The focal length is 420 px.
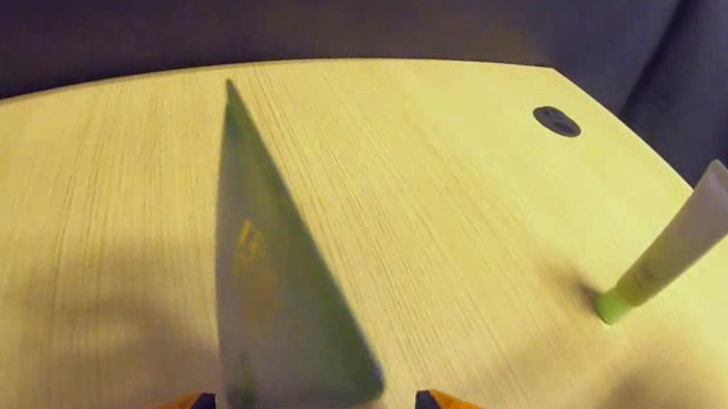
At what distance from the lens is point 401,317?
0.634ft

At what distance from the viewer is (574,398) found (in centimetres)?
17.3

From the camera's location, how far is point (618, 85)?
520 mm

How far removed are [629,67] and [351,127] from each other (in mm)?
490

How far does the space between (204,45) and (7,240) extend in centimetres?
24.4

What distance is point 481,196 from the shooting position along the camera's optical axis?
27.0cm

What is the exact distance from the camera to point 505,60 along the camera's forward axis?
44.6 cm

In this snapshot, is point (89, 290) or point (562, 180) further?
point (562, 180)

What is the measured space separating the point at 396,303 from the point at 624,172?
298 millimetres

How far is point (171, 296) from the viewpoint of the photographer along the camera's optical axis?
0.583 feet

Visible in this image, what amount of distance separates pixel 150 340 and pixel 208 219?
8.3cm

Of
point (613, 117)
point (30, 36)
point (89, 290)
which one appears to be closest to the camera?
point (89, 290)

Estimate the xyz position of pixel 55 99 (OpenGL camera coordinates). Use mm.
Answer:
(-266, 108, -273)

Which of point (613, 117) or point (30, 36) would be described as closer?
point (30, 36)

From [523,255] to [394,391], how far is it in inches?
4.96

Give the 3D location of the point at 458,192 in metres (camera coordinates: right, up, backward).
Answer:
(0.063, 0.009, -0.267)

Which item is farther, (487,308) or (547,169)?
(547,169)

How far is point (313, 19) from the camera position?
332 millimetres

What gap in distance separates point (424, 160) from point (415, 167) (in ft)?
0.040

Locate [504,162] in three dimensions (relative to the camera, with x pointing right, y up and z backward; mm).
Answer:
(110, 37, -305)

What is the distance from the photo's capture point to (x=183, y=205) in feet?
0.717

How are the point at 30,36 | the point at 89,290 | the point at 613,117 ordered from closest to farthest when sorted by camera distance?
the point at 89,290, the point at 30,36, the point at 613,117

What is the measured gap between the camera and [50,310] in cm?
15.4
